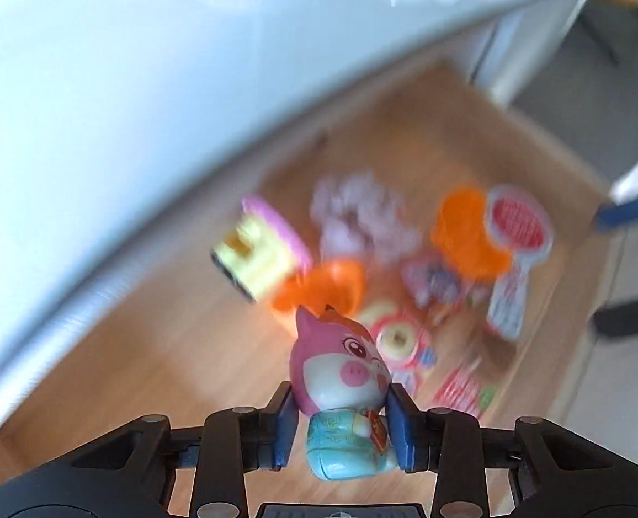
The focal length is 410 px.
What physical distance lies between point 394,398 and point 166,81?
11.1 cm

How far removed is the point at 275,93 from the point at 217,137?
0.070ft

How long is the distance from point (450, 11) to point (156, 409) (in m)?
0.24

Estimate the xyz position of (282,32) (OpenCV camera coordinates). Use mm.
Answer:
(-12, -73, 119)

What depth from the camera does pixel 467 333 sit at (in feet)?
0.80

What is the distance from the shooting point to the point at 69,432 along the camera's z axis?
7.28 inches

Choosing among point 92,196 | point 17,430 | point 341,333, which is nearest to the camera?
point 92,196

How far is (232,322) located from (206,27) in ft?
0.53

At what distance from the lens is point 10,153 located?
0.268 feet

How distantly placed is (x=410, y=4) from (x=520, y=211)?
0.597 feet

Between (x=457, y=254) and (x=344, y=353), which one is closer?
(x=344, y=353)

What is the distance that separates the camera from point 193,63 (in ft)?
0.34

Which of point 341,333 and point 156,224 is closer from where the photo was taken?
point 156,224

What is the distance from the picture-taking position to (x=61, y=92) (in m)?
0.09

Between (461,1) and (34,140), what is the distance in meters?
0.18

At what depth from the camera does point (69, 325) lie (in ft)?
0.27

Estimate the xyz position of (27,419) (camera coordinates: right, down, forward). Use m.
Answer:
(-0.166, 0.085, 0.179)

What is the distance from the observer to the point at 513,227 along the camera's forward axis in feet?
0.88

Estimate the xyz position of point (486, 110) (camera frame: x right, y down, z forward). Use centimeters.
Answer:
(13.1, -12.1, 29.8)

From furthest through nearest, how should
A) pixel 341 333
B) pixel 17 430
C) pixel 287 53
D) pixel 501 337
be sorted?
pixel 501 337 → pixel 17 430 → pixel 341 333 → pixel 287 53

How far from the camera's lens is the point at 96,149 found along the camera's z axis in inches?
3.34

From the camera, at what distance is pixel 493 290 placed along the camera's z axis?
0.797 ft

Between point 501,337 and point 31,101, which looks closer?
point 31,101
